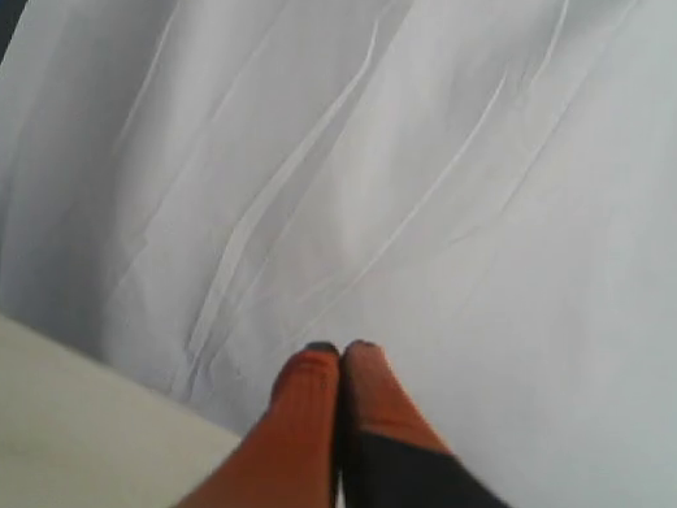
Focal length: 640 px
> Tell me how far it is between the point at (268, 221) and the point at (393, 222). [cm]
They're about 15.4 cm apart.
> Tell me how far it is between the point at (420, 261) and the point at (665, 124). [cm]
They're about 35.7 cm apart.
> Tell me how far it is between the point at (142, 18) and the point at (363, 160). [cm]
They're about 28.8 cm apart.
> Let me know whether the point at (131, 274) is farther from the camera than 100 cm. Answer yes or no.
no
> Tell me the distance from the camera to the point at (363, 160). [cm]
I'd estimate 76.1 cm.
